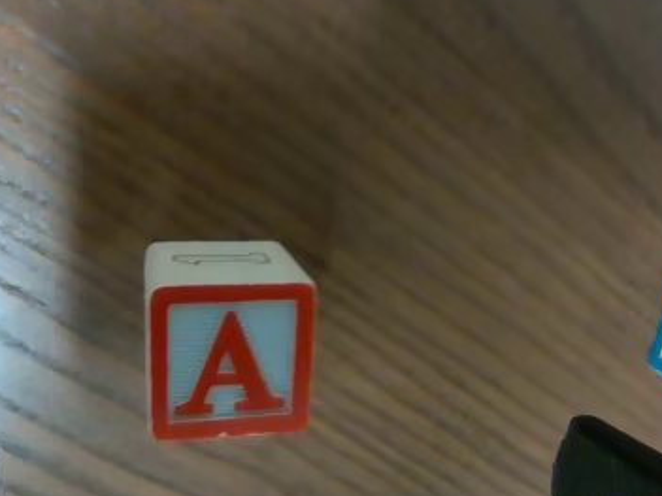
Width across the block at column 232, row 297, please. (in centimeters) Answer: 2.9 centimeters or so.
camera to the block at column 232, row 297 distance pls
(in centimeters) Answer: Looks like 10.6 centimeters.
